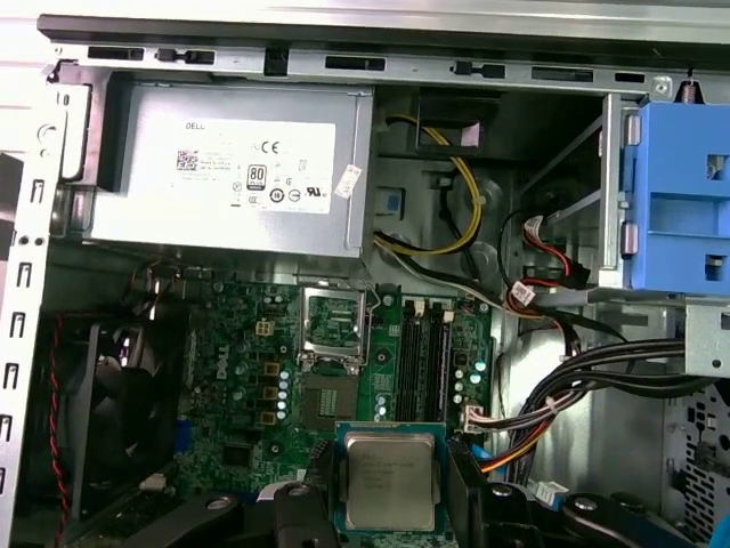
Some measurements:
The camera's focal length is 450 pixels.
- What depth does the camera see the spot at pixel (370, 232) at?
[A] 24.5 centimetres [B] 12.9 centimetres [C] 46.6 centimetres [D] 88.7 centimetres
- A
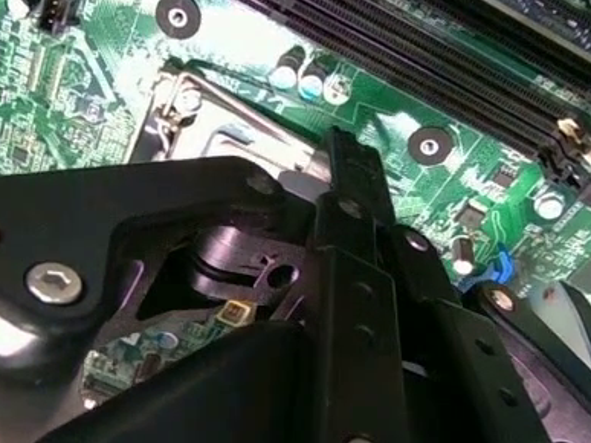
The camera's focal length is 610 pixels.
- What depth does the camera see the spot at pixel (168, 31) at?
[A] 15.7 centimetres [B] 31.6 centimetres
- A
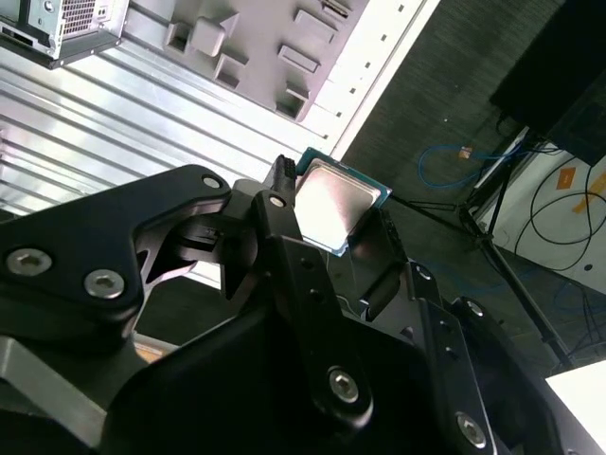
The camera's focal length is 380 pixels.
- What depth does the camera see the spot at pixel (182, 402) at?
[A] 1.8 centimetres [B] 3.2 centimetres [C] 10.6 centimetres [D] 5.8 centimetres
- D
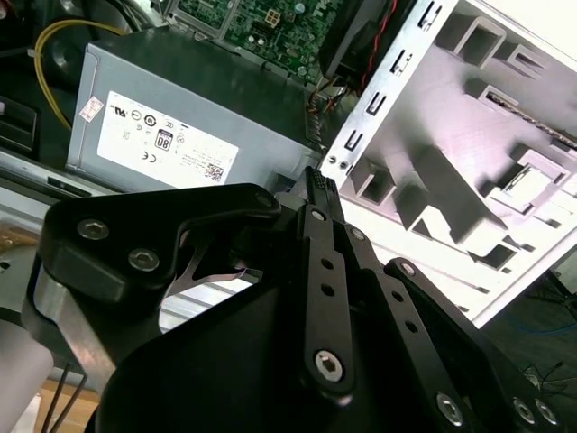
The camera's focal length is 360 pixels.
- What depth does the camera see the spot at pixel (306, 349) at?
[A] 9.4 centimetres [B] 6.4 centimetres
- B
